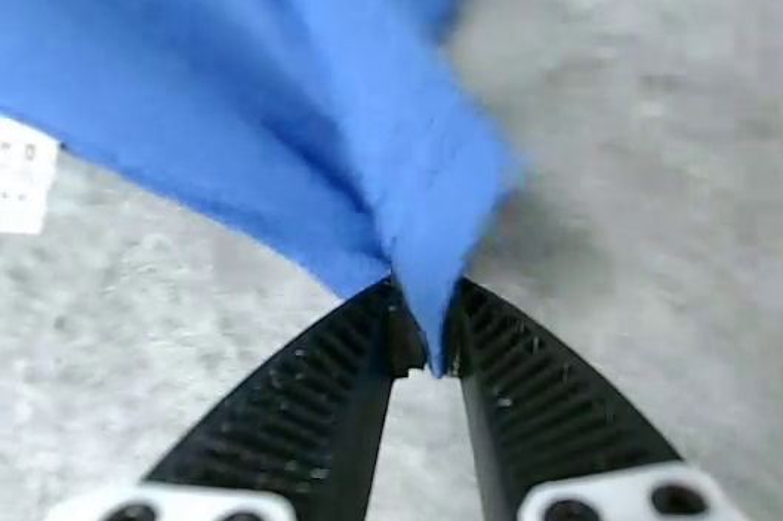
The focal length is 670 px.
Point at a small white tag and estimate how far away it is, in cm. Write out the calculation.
Position in the image: (27, 151)
Edges: (29, 128), (29, 233)
Apparent span = 233 - 128 = 105 px
Real span ≈ 2.5 cm
Distance = focal length × real span / apparent span = 670 × 2.5 / 105 = 16.0 cm
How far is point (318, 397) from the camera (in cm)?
9.4
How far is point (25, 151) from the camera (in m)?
0.159
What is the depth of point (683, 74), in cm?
15.8
